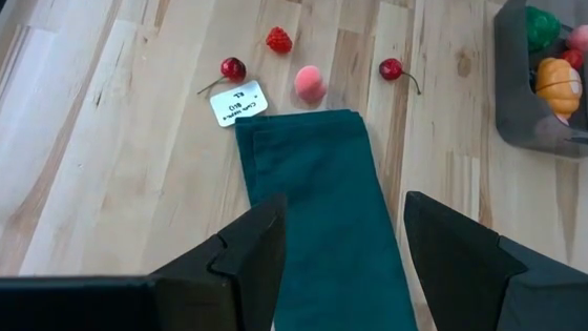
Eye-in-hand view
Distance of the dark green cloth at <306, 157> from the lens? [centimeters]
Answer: 32.4cm
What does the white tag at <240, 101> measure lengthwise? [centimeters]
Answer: 4.9cm
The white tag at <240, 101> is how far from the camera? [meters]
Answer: 0.335m
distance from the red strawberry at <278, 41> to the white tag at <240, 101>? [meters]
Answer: 0.072m
